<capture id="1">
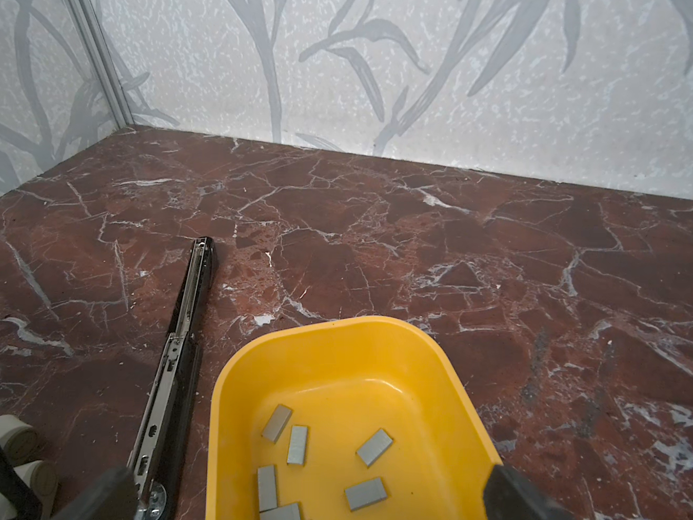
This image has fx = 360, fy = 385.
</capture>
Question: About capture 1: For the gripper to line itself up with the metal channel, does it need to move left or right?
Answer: Left

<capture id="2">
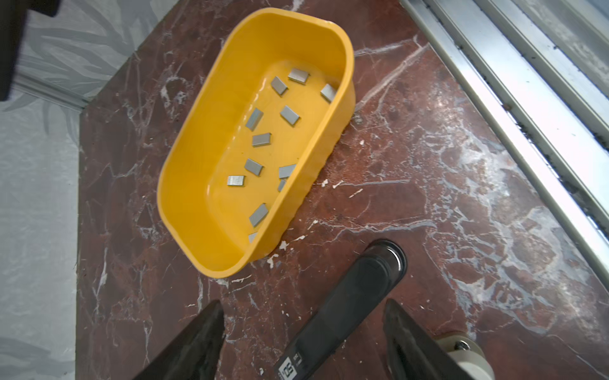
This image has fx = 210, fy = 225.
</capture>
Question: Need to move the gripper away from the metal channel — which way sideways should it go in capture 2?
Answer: Left

